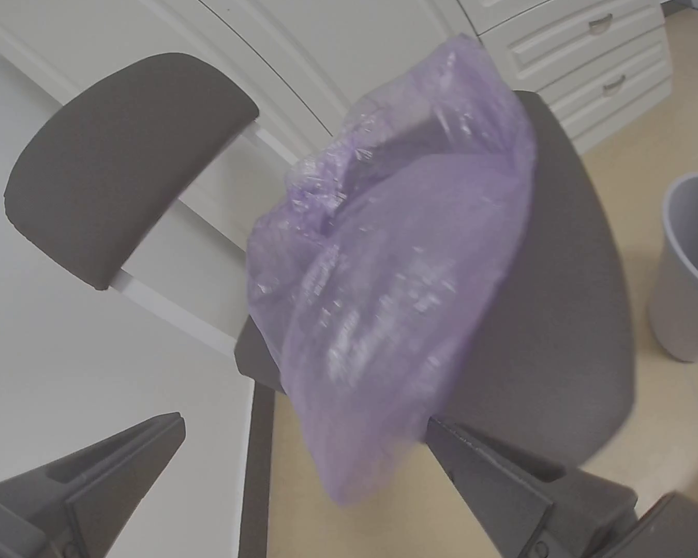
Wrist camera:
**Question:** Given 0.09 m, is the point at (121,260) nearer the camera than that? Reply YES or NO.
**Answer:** NO

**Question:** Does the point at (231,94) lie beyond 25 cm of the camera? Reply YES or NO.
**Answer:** YES

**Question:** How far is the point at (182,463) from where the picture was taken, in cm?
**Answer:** 47.2

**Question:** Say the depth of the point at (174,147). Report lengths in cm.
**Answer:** 28.5

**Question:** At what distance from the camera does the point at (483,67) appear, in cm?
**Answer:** 21.0

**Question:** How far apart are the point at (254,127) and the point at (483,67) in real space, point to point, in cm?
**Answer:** 36.4

